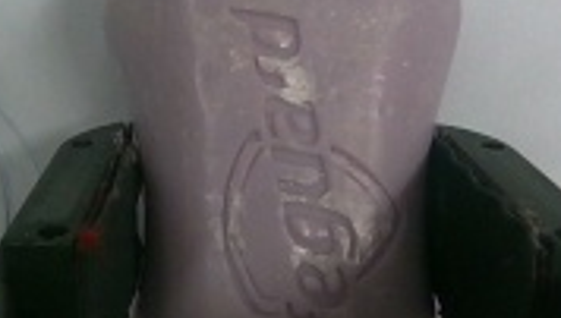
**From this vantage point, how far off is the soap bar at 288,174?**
roughly 8.1 cm

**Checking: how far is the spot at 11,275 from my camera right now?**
roughly 6.7 cm

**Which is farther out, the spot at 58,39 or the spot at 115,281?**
the spot at 58,39

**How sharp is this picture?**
The picture is rather soft and grainy, with little fine detail.

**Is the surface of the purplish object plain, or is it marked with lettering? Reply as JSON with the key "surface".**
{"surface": "marked with lettering"}

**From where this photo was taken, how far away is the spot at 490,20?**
roughly 12.7 cm

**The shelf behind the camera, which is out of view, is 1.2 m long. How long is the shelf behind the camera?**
The shelf behind the camera is 1.2 m long.

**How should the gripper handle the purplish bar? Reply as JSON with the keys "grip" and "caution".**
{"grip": "hold it by its narrower middle with even, moderate pressure from both sides", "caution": "it may be slippery, and squeezing too hard could dent it"}

